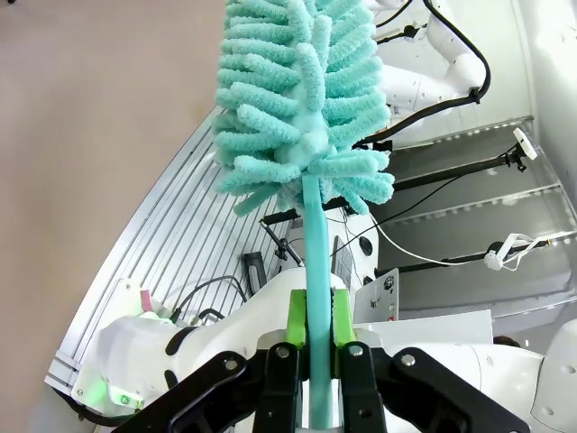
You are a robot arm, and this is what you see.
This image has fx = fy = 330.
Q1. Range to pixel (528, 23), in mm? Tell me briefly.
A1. From the viewpoint of this photo, pixel (528, 23) is 2252 millimeters away.

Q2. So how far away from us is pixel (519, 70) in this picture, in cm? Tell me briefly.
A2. From where the picture was taken, pixel (519, 70) is about 287.8 centimeters away.

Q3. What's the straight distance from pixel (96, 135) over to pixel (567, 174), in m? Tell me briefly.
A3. The distance from pixel (96, 135) to pixel (567, 174) is 4.167 meters.

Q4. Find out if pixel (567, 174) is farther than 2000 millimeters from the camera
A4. Yes

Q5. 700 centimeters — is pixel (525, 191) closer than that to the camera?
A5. Yes

